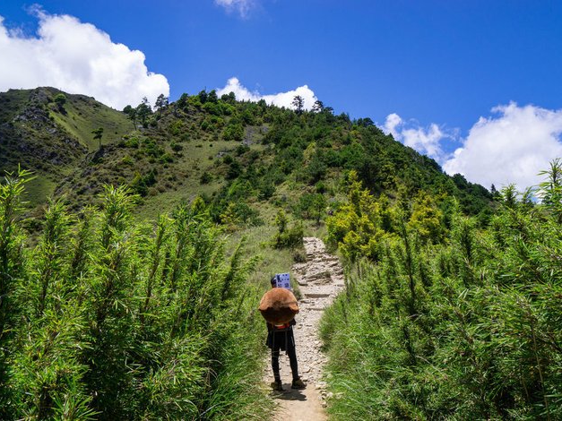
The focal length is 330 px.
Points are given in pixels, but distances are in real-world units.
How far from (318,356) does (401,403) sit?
4.20 m

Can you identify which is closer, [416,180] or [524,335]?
[524,335]

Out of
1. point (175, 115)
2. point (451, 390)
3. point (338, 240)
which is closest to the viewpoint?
point (451, 390)

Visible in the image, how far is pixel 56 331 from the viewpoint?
1200 mm

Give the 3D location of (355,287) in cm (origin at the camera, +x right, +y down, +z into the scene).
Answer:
(144, 148, 639)

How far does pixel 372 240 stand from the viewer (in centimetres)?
1180

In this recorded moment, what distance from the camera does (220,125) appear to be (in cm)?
6987

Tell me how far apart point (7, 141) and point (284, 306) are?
86.1 metres

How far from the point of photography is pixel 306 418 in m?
4.20

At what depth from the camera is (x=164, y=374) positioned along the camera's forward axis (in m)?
1.61

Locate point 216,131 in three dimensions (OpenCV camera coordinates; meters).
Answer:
(-13.10, -16.18, 68.01)

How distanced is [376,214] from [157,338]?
47.4ft

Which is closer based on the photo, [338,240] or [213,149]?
[338,240]

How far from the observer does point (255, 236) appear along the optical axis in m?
21.6

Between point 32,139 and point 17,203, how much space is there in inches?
3493

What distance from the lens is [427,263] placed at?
349 centimetres

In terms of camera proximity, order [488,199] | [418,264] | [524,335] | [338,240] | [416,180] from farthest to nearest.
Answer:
[488,199], [416,180], [338,240], [418,264], [524,335]

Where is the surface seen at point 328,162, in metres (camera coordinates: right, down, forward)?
(5.10, -5.13, 35.31)

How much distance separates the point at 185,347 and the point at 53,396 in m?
0.82

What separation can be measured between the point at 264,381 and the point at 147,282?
13.8 ft

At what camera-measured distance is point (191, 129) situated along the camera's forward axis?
220 ft

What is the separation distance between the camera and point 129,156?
5347 centimetres

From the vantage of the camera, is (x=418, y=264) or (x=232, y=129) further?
(x=232, y=129)
